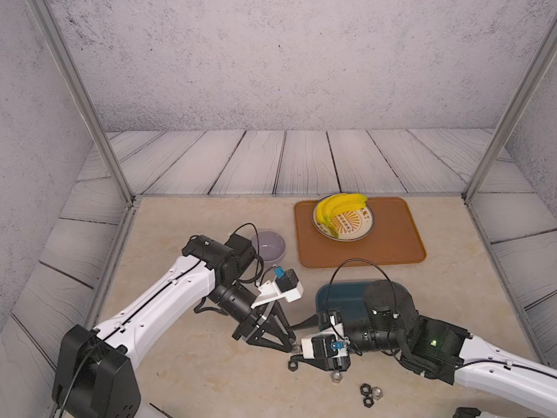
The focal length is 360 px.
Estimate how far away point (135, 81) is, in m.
0.96
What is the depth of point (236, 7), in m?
0.83
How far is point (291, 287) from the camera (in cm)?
61.7
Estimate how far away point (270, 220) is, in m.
1.17
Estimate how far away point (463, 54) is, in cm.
91.1
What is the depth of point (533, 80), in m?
0.93
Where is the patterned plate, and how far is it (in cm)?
(345, 218), 116.0 cm
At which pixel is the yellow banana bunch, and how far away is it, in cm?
(327, 207), 111.7 cm
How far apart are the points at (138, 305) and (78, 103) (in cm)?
73.4
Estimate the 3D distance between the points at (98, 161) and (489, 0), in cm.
111.7
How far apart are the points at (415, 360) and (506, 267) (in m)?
0.73
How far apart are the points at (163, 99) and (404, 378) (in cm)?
95.0
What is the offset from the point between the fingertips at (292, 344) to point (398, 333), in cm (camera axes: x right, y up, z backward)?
15.7, 5.3, 11.1
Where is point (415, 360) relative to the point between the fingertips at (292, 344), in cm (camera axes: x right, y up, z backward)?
18.0, 1.7, 11.9
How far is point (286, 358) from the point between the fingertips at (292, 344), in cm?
24.7
